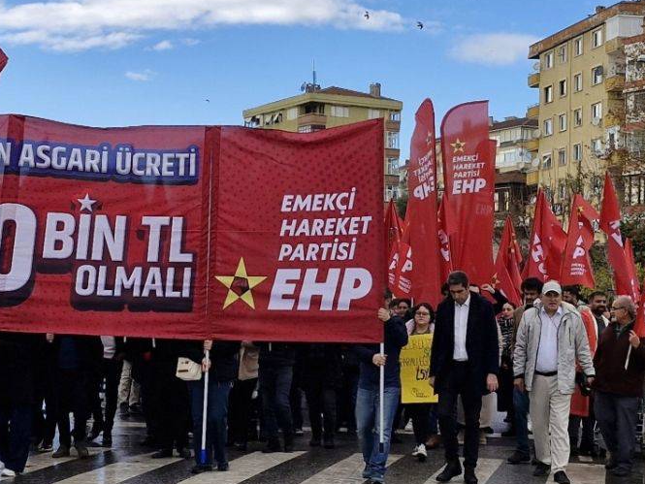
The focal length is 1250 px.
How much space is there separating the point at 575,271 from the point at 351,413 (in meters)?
4.07

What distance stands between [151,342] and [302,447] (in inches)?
83.7

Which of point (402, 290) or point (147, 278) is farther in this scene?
point (402, 290)

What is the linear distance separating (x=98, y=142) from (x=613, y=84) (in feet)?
223

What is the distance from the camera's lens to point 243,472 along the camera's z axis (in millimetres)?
11316

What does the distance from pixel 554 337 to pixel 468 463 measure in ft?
4.89

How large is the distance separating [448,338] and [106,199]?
3.41 meters

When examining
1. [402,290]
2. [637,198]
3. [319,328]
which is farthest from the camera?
[637,198]

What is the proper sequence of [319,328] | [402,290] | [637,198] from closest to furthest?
1. [319,328]
2. [402,290]
3. [637,198]

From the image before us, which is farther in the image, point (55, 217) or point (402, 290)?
point (402, 290)

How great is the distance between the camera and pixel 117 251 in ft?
37.8

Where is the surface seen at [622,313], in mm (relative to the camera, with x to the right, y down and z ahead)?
(2823, 676, 11733)

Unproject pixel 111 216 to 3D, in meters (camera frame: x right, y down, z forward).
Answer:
(-1.96, -0.23, 11.58)

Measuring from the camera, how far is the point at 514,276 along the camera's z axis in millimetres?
21035

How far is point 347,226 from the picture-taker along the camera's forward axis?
11.1m

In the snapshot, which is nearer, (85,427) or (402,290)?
(85,427)

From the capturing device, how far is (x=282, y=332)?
11139mm

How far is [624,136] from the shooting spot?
4907 cm

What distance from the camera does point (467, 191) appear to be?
14485 millimetres

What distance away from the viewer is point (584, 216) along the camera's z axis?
1823cm

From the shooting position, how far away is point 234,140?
37.5ft

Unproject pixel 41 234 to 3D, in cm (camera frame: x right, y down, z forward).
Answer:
(-261, -7, 1159)

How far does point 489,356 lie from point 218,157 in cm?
304
